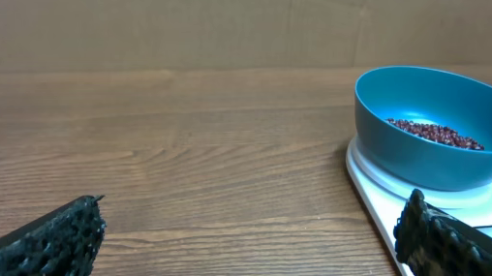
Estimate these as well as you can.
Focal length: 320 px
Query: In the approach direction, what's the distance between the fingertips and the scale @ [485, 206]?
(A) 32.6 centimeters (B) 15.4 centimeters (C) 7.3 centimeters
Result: B
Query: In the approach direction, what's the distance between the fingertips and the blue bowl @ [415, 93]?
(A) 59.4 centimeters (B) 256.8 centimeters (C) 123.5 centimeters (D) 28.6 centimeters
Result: D
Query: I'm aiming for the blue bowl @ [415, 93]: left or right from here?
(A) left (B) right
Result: B
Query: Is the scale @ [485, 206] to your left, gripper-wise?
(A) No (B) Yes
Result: A
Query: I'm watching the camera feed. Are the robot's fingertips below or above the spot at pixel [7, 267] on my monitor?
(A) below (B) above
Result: B
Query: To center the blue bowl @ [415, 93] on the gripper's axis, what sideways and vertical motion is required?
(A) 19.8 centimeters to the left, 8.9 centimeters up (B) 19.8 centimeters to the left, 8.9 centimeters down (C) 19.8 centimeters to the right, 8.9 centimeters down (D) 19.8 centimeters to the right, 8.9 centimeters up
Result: C
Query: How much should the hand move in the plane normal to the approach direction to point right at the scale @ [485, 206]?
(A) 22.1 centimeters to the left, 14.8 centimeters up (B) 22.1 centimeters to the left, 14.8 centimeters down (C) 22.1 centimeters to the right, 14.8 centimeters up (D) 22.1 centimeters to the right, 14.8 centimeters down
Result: D
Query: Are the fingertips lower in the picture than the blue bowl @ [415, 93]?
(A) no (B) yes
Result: B
